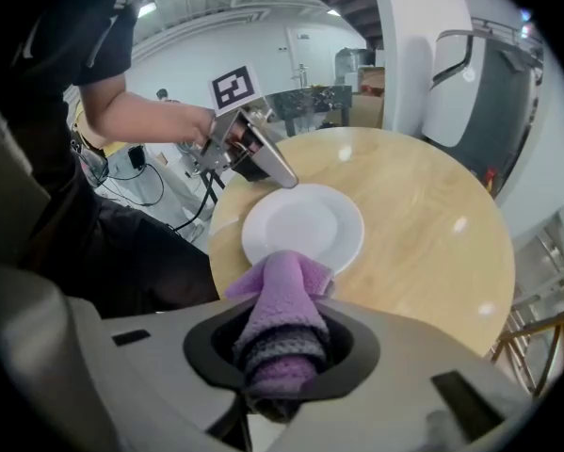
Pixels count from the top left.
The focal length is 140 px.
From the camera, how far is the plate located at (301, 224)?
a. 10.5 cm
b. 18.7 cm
b. 18.7 cm
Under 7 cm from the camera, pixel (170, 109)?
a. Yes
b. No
b. No
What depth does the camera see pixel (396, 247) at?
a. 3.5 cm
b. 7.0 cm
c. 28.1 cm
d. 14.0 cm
d. 14.0 cm
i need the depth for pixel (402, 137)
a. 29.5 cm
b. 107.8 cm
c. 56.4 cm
a. 29.5 cm
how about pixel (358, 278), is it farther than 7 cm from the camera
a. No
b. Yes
b. Yes
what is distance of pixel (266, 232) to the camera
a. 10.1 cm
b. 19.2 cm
b. 19.2 cm
